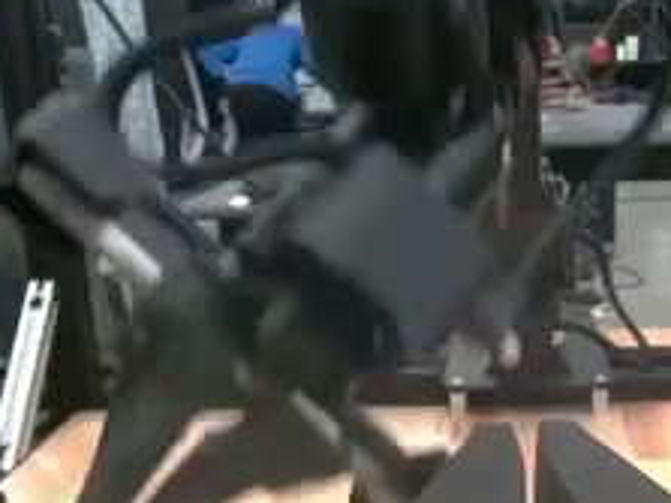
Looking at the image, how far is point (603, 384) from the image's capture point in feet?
2.346

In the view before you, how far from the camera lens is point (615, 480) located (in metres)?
0.085

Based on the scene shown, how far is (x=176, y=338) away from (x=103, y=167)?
50 mm

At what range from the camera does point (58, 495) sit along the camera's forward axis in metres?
0.648

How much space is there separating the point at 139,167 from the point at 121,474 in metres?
0.083

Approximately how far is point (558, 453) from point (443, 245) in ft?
0.532

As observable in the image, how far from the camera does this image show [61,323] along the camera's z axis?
779 millimetres

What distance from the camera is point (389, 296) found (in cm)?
24.9

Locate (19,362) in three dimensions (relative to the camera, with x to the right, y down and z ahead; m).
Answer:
(-0.231, 0.083, 0.746)

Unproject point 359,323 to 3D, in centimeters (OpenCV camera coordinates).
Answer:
(0.7, 2.0, 26.6)

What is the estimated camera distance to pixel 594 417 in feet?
2.296

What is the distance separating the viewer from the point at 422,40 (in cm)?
28.3

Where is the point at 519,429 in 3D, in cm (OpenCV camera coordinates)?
(13.2, 12.7, 68.5)

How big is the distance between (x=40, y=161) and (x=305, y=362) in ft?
0.289

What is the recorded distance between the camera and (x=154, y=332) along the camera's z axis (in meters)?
0.271

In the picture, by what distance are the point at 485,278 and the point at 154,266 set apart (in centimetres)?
9.0

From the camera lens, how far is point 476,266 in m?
0.254
